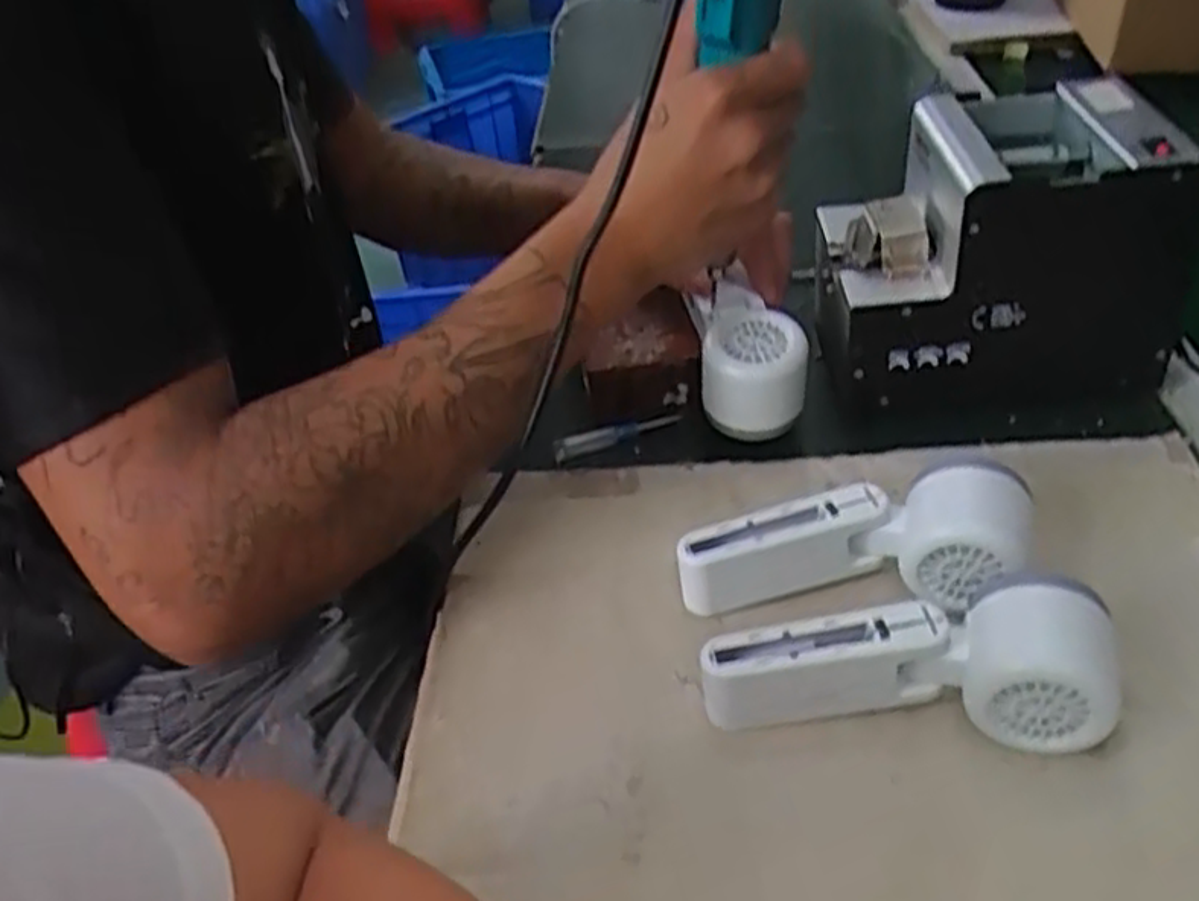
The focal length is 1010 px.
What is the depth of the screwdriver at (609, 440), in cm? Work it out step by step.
Edge pixels: (554, 457), (681, 413)
Real size parallel to the image plane ≈ 8.0 cm
Size in pixels = √((681 − 554)² + (457 − 413)²) = 134 px
Depth = focal length × real size / size in pixels = 1010 × 8.0 / 134 = 60.3 cm
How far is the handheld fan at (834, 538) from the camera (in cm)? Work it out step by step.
Edge pixels: (679, 540), (1032, 538)
Real size parallel to the image plane ≈ 16.7 cm
Size in pixels = √((1032 − 679)² + (540 − 538)²) = 353 px
Depth = focal length × real size / size in pixels = 1010 × 16.7 / 353 = 47.8 cm
